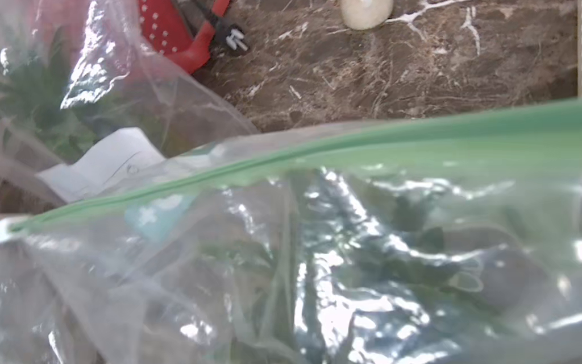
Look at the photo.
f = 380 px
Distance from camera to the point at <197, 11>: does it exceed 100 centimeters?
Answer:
no
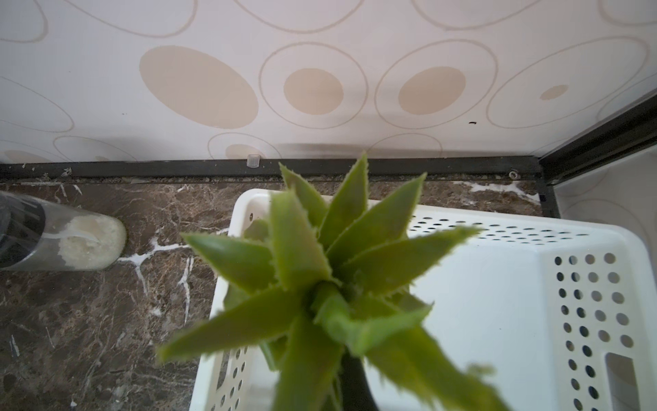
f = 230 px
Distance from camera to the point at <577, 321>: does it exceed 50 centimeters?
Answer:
no
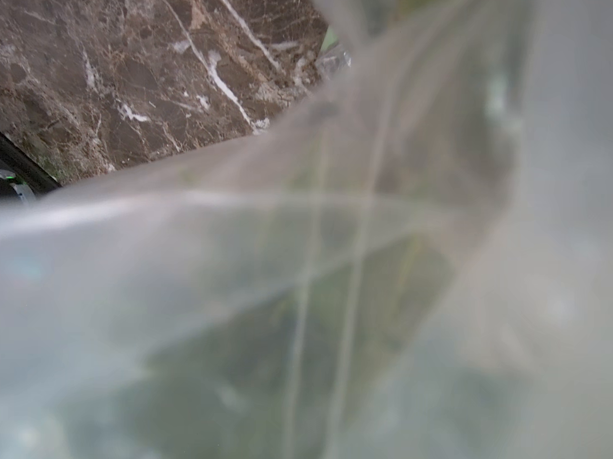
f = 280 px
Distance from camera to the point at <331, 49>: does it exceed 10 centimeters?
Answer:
yes
